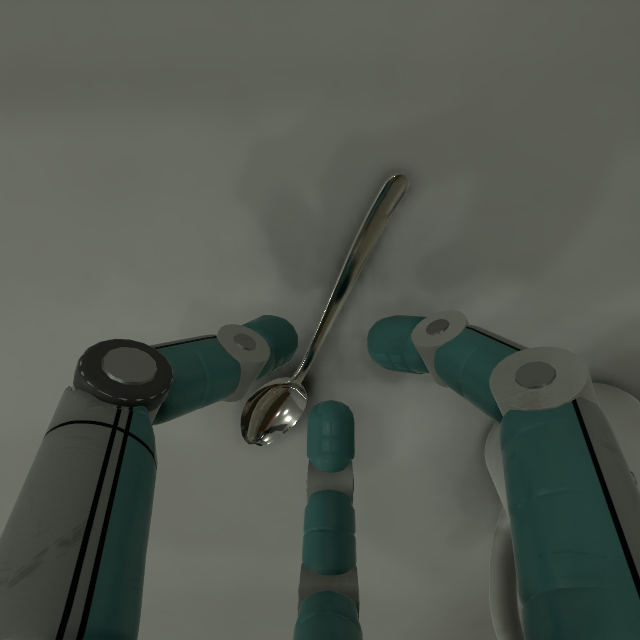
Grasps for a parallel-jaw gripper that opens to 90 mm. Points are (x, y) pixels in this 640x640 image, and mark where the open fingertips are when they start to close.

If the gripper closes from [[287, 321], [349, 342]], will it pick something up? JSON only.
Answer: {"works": true}

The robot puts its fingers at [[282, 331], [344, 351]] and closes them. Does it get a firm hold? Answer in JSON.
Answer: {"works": true}

